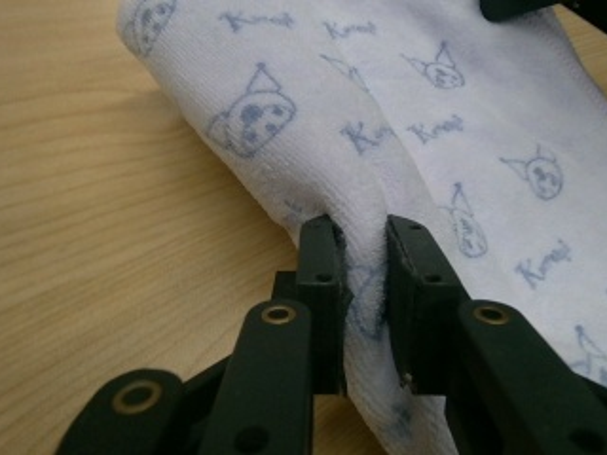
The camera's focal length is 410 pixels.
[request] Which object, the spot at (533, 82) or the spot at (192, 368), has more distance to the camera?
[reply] spot at (533, 82)
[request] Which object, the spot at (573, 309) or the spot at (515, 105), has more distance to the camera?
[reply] spot at (515, 105)
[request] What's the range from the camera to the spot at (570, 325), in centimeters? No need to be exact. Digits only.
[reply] 13
